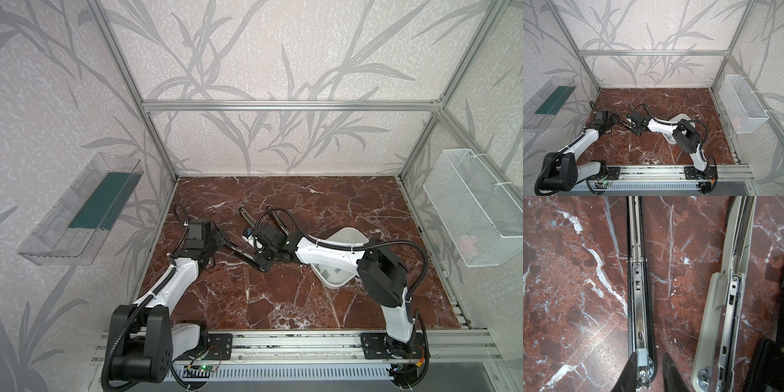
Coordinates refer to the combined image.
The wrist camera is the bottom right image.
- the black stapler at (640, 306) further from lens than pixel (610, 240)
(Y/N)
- N.
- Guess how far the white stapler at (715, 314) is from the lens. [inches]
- Somewhere near 5.9 inches.
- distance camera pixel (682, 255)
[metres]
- It's about 0.172 metres away.
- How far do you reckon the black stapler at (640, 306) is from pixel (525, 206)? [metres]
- The distance is about 0.250 metres.
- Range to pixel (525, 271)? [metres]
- 0.160 metres.
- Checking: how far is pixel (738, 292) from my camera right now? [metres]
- About 0.141 metres from the camera.
